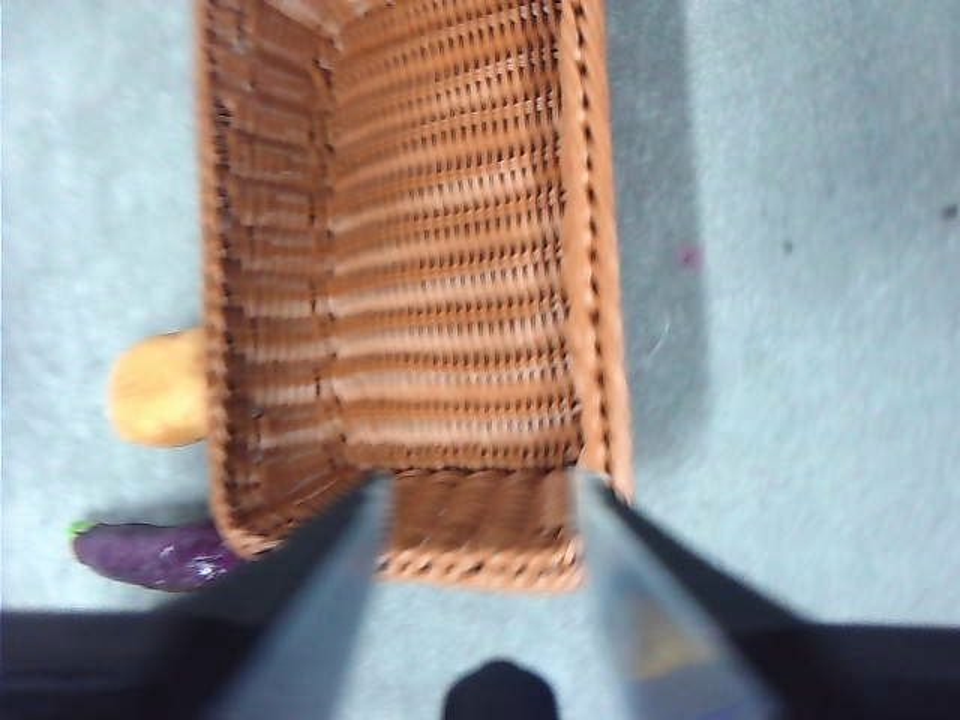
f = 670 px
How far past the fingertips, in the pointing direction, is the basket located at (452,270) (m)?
0.172 m.
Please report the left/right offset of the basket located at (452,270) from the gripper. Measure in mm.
17 mm left.
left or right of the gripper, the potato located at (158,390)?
Left.
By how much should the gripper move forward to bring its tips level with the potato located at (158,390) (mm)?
194 mm.
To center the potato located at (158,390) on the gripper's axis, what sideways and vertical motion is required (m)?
0.165 m left / 0.065 m down.
